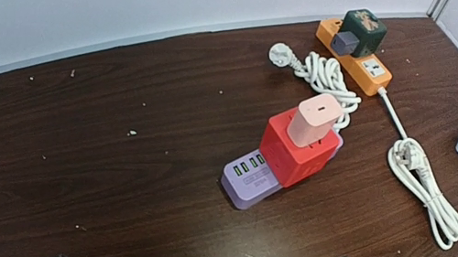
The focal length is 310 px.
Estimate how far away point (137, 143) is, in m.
0.395
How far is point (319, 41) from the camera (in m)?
0.518
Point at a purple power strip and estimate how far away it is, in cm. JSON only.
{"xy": [249, 182], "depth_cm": 33.4}
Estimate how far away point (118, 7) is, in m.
0.465
